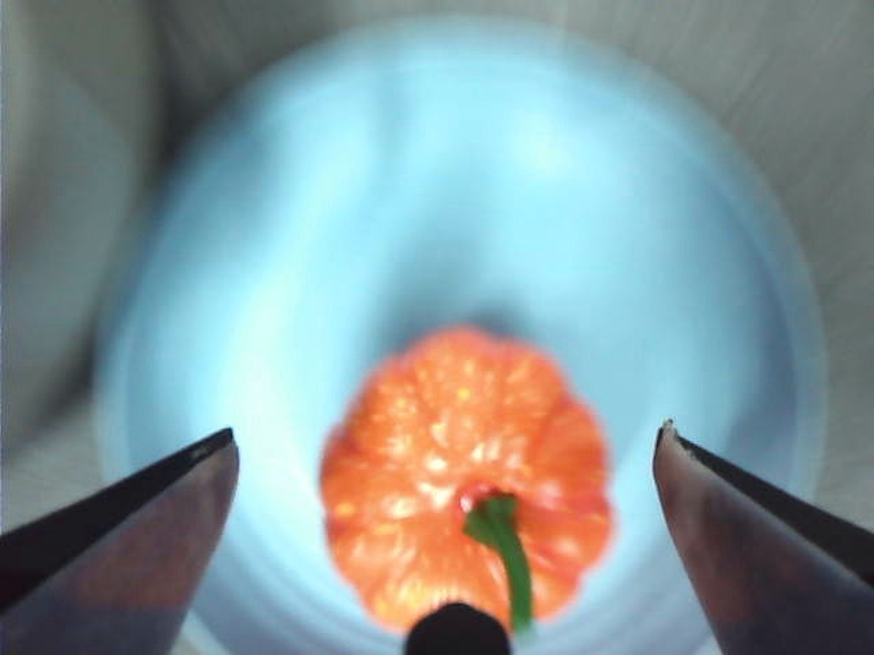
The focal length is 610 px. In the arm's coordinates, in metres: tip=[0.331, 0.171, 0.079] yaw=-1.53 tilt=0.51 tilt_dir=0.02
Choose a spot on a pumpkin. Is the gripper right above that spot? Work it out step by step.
Pumpkin: at (469, 476)
Where the gripper would land: (446, 442)
Gap right in the picture ~ 0.006 m
Gap up in the picture ~ -0.008 m
Picture right, in the arm's axes = (cos(yaw), sin(yaw)) = (cos(-1.53), sin(-1.53)) = (0.041, -0.999)
Picture up, in the arm's axes = (-sin(yaw), cos(yaw)) = (0.999, 0.041)
Move = gap right * picture right + gap up * picture up = 0.006 * (0.041, -0.999) + (-0.008) * (0.999, 0.041) = (-0.008, -0.006) m
Target = tip + move = (0.331, 0.171) + (-0.008, -0.006) = (0.323, 0.165) m
Length of the move = sqrt((-0.008)**2 + (-0.006)**2) = 0.010 m
Lined up (within 0.02 m)? 0.010 < 0.02, so yes
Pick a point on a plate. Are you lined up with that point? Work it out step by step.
Plate: at (451, 206)
Where the gripper would land: (446, 442)
Gap right in the picture ~ 0.002 m
Gap up in the picture ~ 0.074 m
Picture right, in the arm's axes = (cos(yaw), sin(yaw)) = (cos(-1.53), sin(-1.53)) = (0.041, -0.999)
Picture up, in the arm's axes = (-sin(yaw), cos(yaw)) = (0.999, 0.041)
Move = gap right * picture right + gap up * picture up = 0.002 * (0.041, -0.999) + 0.074 * (0.999, 0.041) = (0.074, 0.001) m
Target = tip + move = (0.331, 0.171) + (0.074, 0.001) = (0.405, 0.172) m
Length of the move = sqrt(0.074**2 + 0.001**2) = 0.074 m
Lined up (within 0.02 m)? 0.074 >= 0.02, so no
